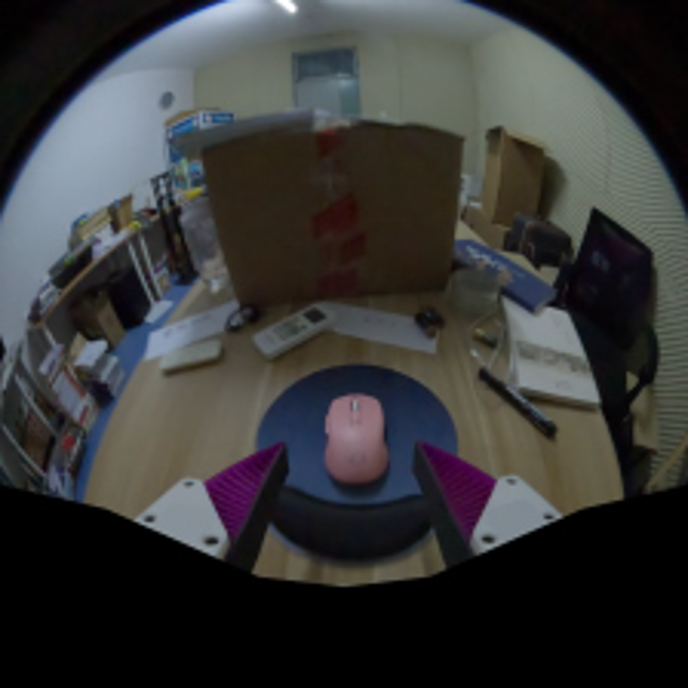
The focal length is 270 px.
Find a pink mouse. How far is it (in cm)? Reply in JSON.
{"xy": [357, 453], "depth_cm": 23.7}
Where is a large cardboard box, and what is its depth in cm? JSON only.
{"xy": [305, 210], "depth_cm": 37.9}
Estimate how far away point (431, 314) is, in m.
0.43
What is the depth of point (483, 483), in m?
0.10
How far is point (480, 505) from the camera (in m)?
0.08
